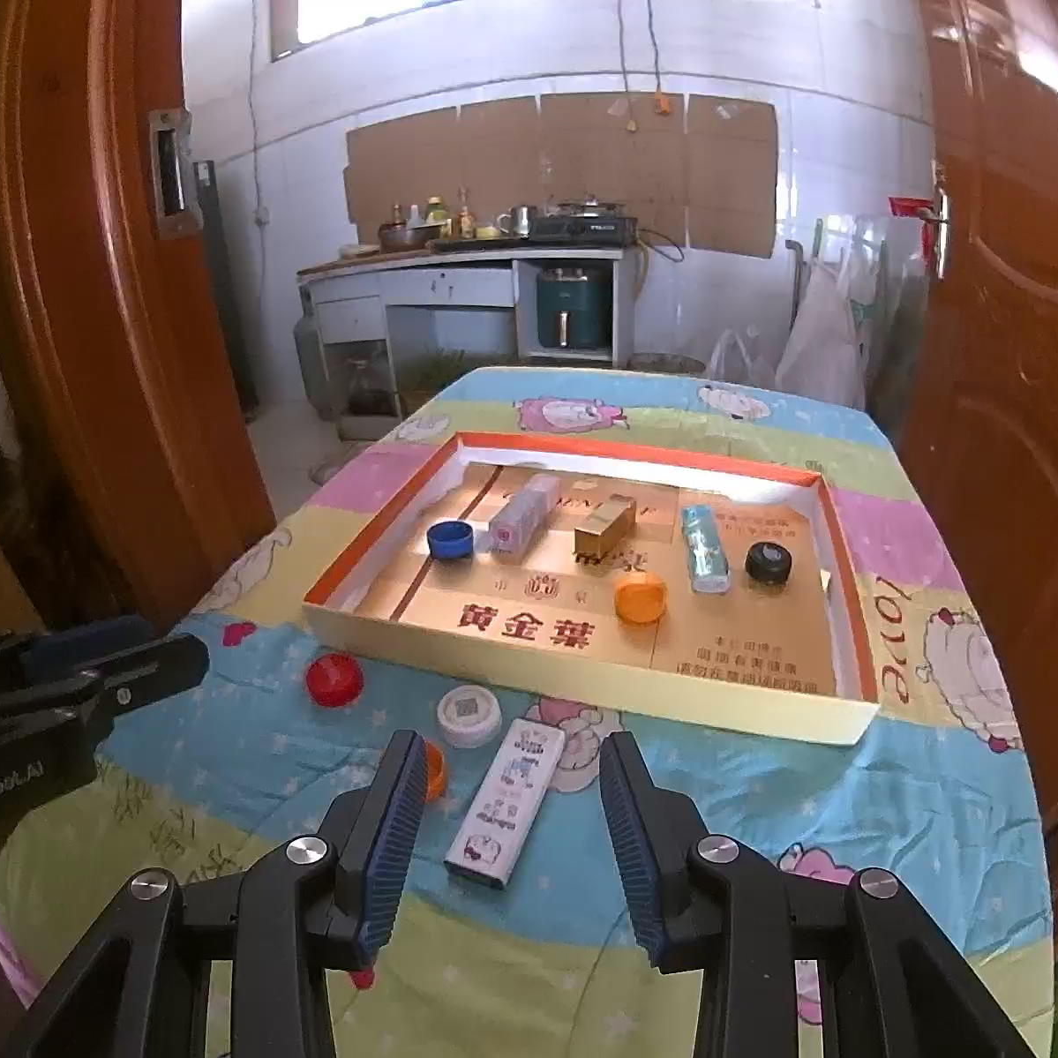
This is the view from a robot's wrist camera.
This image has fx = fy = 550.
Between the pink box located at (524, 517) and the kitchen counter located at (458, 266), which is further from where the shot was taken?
The kitchen counter.
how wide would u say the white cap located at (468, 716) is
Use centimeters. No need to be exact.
About 3 centimeters.
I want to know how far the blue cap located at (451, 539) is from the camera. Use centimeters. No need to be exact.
About 36 centimeters.
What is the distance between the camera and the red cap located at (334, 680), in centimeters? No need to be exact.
About 27 centimeters.
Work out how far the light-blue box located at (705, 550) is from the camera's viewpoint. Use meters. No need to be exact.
About 0.32 meters.
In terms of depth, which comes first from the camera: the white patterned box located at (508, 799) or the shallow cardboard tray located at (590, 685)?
The white patterned box.
